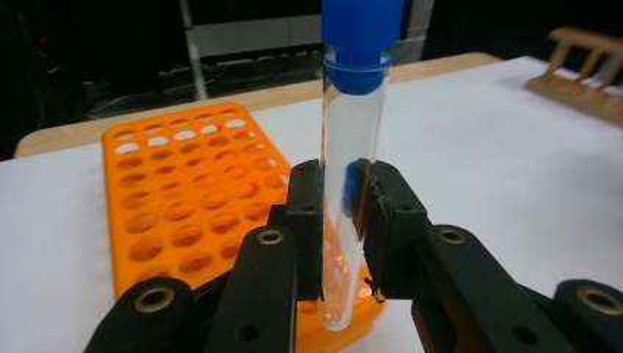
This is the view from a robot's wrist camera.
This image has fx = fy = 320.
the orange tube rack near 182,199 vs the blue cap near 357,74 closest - the blue cap
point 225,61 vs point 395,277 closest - point 395,277
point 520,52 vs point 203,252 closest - point 203,252
